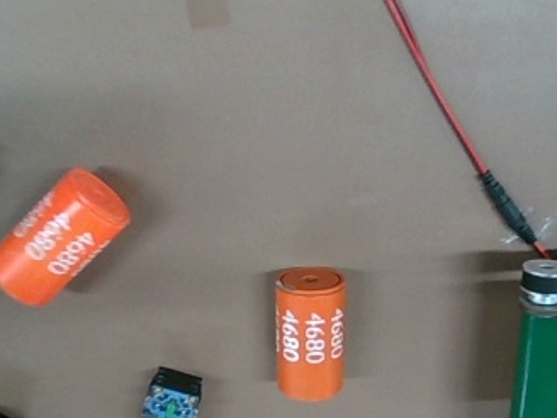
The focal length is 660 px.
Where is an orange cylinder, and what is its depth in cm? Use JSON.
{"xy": [80, 214], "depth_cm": 38.5}
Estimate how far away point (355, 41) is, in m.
0.393
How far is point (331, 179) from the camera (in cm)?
42.5
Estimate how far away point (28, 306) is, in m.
0.453
